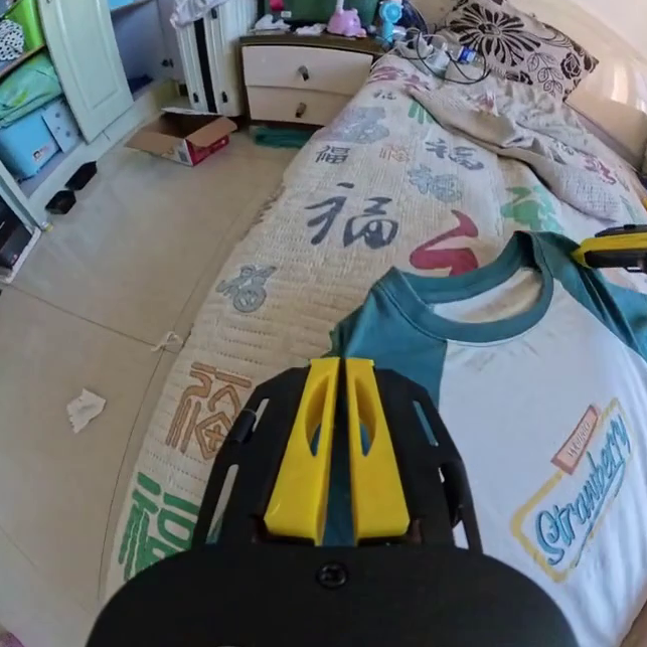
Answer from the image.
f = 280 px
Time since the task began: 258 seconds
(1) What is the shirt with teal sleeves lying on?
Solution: The bed.
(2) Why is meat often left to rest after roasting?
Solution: Resting lets the juices settle back through the meat, so less runs out when it is cut.
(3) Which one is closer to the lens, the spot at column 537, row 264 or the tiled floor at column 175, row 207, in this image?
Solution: The spot at column 537, row 264
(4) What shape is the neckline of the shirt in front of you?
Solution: The shirt's neckline is round.
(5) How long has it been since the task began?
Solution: 258 seconds.
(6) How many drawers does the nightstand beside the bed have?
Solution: The nightstand has two drawers.
